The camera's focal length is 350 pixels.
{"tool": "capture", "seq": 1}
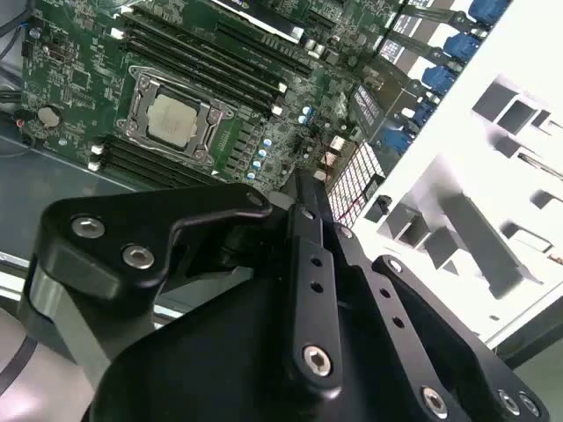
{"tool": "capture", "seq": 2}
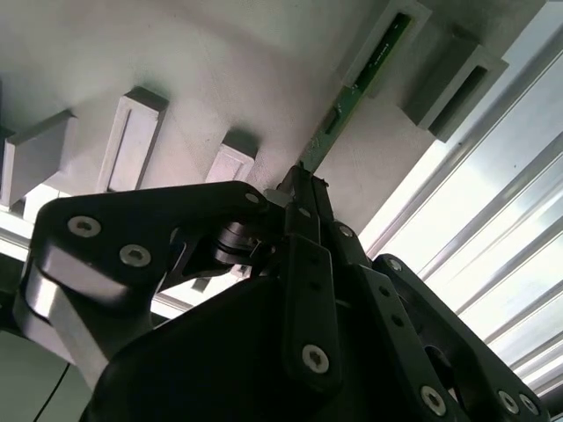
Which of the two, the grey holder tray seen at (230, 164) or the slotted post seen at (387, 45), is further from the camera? grey holder tray
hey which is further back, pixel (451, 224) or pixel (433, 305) pixel (451, 224)
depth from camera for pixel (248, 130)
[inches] 6.6
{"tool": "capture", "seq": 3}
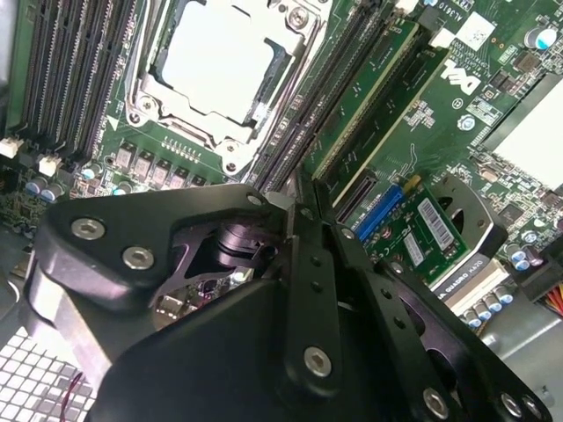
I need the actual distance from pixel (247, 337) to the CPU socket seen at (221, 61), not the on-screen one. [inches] 5.1
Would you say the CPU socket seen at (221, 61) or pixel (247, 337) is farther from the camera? CPU socket seen at (221, 61)
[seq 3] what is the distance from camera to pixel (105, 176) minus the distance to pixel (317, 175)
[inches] 1.1
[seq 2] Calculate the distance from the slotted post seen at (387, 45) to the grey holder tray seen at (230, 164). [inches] 3.3
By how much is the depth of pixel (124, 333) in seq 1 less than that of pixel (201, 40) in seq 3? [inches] 3.4
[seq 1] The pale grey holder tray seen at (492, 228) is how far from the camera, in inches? 13.2
